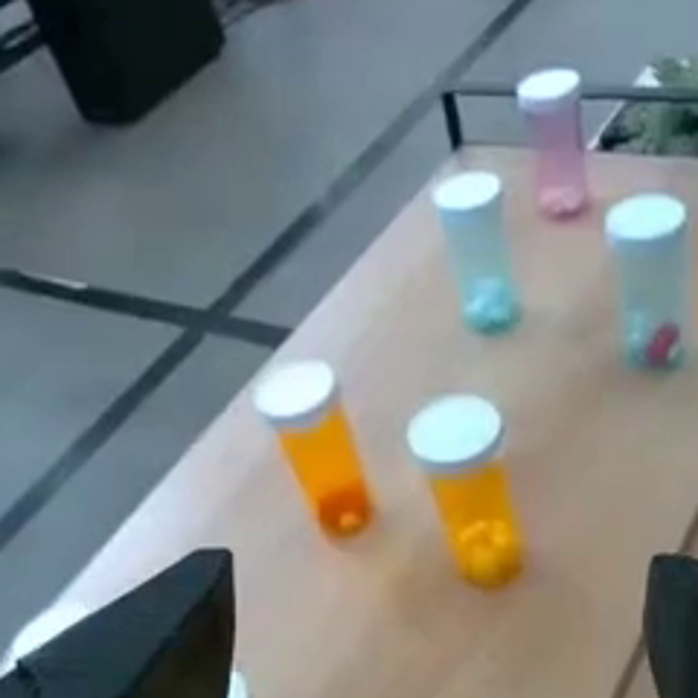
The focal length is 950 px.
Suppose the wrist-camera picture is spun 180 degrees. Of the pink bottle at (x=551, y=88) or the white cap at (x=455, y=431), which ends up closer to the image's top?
the white cap
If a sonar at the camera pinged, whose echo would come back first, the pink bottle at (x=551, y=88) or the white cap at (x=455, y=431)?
the white cap
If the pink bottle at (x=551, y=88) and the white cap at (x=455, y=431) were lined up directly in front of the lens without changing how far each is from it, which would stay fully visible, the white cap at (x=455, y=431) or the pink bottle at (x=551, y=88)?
the white cap
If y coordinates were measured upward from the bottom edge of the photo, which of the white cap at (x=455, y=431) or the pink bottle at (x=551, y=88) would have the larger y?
the pink bottle
